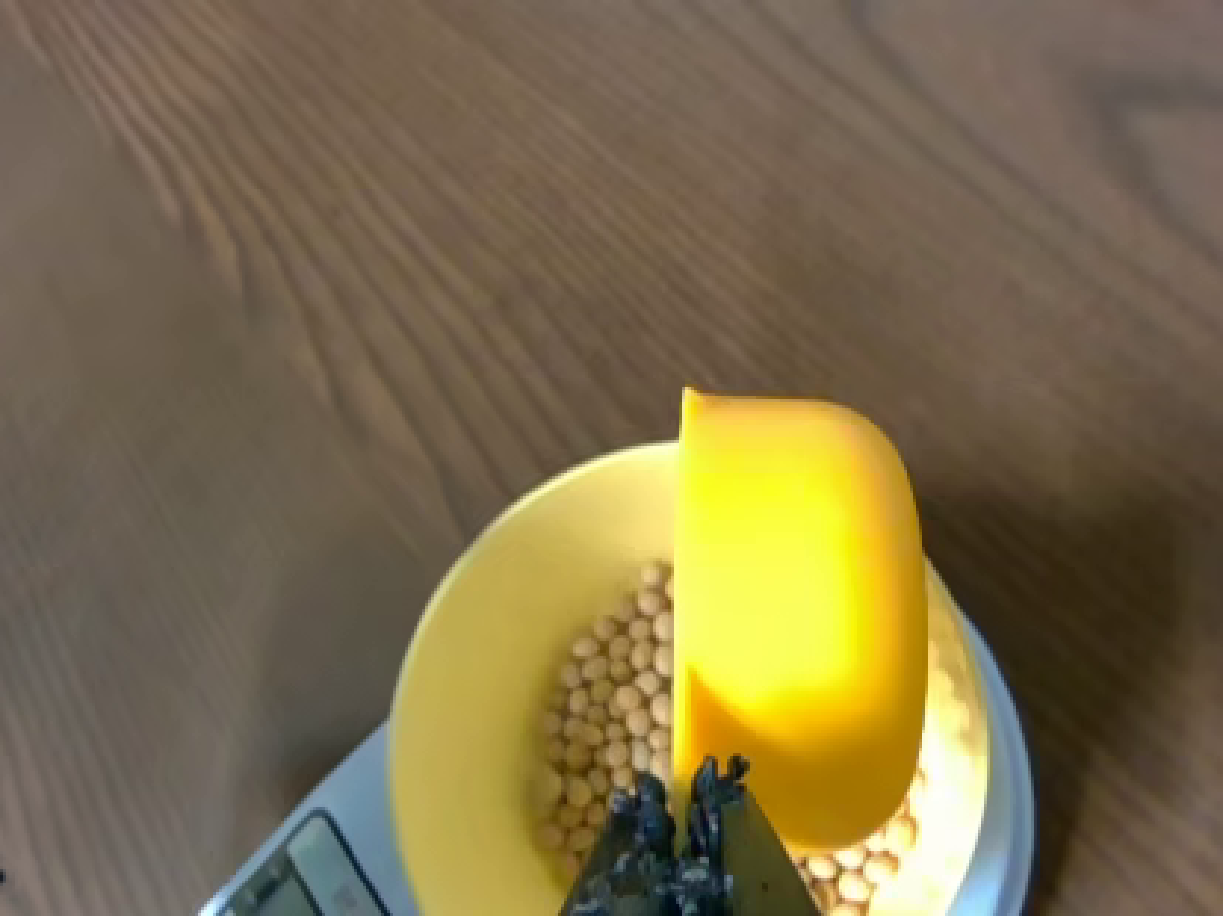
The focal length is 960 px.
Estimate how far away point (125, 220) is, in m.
0.424
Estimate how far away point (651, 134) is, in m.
0.351
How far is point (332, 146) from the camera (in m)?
0.400
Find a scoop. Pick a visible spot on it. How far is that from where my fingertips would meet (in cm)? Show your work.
Where the fingertips would meet: at (650, 879), depth ≈ 9.5 cm
Scoop: at (796, 512), depth ≈ 11.6 cm
Ahead = object depth − fingertip depth = 11.6 − 9.5 = 2.1 cm
Right of the fingertips ≈ 1.8 cm
Down from the fingertips ≈ -3.7 cm
Straight-line distance = √(ahead² + right² + down²) = √(2.1² + 1.8² + (-3.7)²) = 4.6 cm
